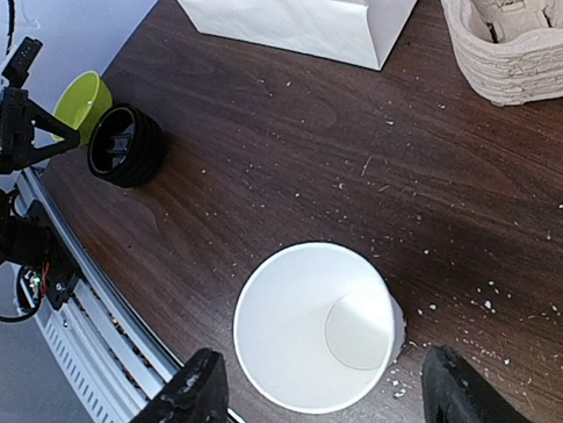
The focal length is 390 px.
1. Suppose a fan blew on the brown pulp cup carrier from the side that faces away from the centre of the picture. Which way would it get pushed, left or right?
left
2. Which half of the photo, right or left, would you crop off to keep the brown pulp cup carrier?
left
